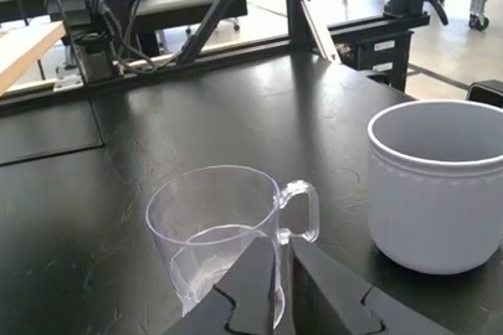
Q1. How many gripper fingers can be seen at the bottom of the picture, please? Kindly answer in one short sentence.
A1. There are two gripper fingers.

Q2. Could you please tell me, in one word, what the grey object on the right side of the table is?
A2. Pot.

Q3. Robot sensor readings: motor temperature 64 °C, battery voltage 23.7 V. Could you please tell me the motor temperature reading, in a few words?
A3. It is 64 °C.

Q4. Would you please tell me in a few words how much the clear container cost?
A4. Sorry, the photo can't show that.

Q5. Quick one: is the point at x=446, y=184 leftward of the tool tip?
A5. Nope

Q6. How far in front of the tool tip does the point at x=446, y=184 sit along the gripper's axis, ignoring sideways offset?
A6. 10.2 centimeters

